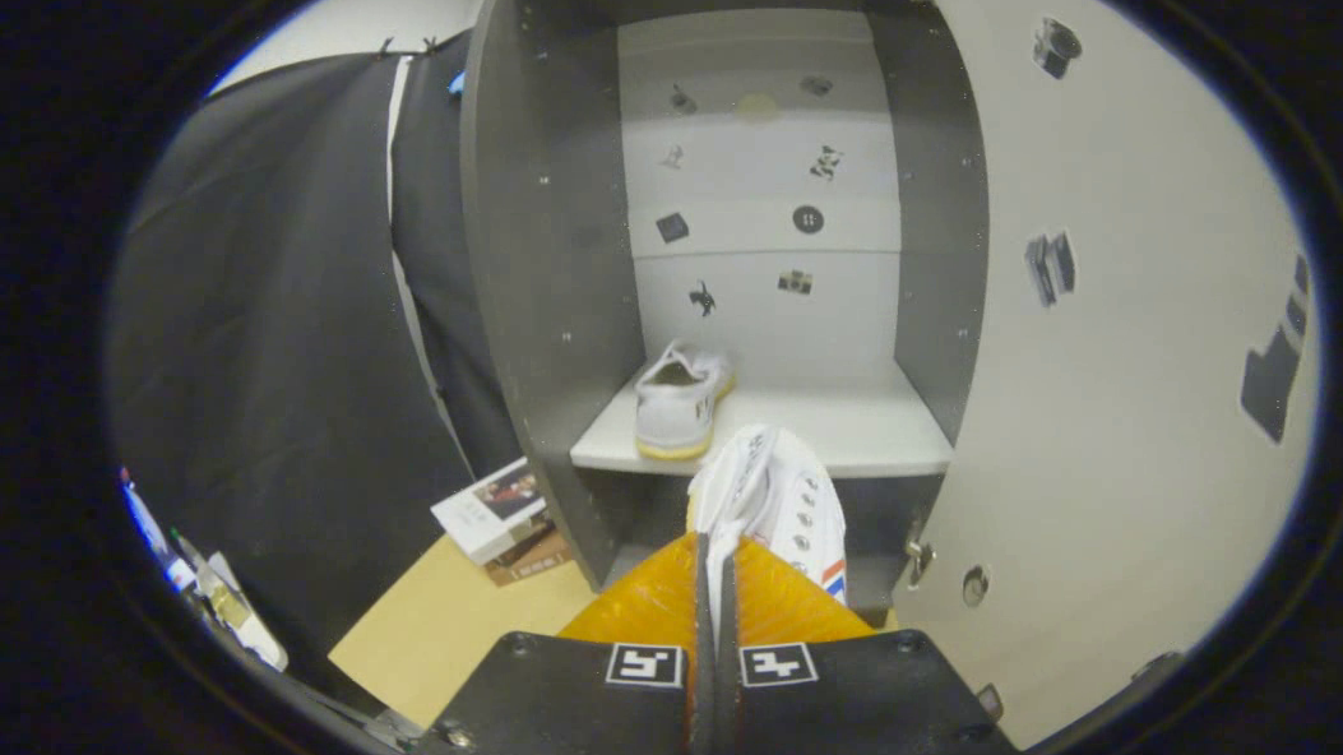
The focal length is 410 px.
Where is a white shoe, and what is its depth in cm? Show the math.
Position in the image: (685, 383)
Edges: (635, 386), (713, 417)
Size in pixels = sqrt((713 - 635)^2 + (417 - 386)^2) = 84 px
True size: about 7.6 cm
Distance = focal length * true size / size in pixels = 410 * 7.6 / 84 = 37.1 cm
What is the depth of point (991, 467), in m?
0.222
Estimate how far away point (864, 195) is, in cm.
45.1
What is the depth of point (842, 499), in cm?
54.0
